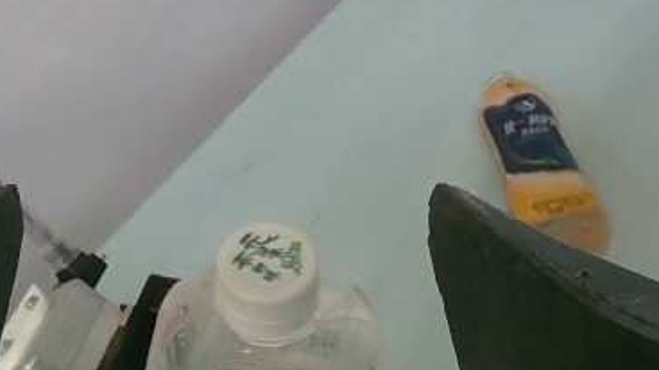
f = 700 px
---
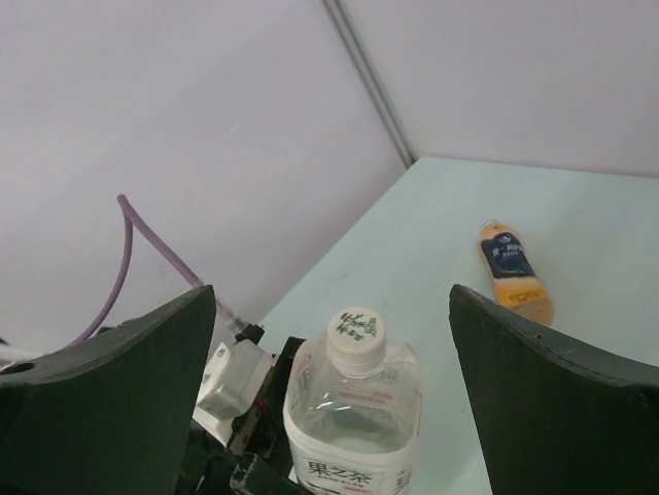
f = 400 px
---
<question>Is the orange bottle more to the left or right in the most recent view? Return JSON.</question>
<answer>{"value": "right"}</answer>
